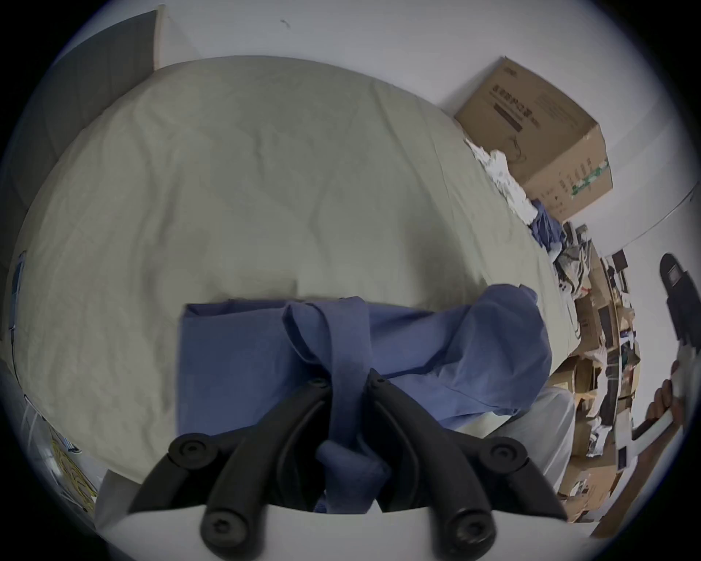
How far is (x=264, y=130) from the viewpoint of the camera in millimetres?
252

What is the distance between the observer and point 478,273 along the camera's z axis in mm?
298

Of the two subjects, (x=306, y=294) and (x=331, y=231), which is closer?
(x=306, y=294)

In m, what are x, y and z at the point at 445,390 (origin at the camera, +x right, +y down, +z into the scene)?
(0.094, 0.108, 0.173)

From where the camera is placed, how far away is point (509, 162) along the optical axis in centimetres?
55.7

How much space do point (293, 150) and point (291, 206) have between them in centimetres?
11.0

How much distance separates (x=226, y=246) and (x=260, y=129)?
0.728ft

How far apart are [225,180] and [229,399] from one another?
0.760ft

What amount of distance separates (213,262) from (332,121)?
34.0 cm

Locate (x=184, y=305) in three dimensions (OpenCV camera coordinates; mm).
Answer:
(-146, 21, 145)

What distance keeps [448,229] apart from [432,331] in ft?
0.625

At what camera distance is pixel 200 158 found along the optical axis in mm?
198

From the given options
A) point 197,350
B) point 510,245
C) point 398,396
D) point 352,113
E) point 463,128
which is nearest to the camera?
point 398,396

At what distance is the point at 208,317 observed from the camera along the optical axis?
0.141m

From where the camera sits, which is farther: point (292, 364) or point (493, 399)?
point (493, 399)

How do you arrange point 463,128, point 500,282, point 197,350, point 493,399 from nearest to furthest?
point 197,350 → point 493,399 → point 500,282 → point 463,128

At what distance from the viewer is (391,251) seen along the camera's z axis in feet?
0.803

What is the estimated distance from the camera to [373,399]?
0.078 metres

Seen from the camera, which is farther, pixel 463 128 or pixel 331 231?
pixel 463 128

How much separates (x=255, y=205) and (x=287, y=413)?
20.9 cm

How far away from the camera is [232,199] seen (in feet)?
0.643

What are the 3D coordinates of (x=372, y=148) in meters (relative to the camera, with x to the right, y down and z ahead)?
(0.040, -0.239, 0.322)

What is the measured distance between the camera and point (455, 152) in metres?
0.482
